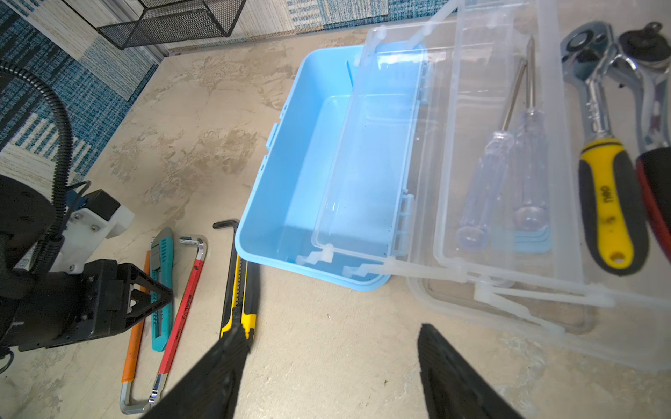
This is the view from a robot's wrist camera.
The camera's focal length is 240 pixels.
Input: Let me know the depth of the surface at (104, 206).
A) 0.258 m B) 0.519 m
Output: A) 0.258 m
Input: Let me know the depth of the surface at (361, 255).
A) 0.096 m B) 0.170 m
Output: B) 0.170 m
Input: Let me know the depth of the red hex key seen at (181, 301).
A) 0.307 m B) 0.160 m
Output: A) 0.307 m
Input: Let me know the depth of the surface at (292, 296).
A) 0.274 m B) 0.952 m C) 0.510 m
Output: A) 0.274 m
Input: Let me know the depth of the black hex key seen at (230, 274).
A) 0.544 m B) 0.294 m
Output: B) 0.294 m
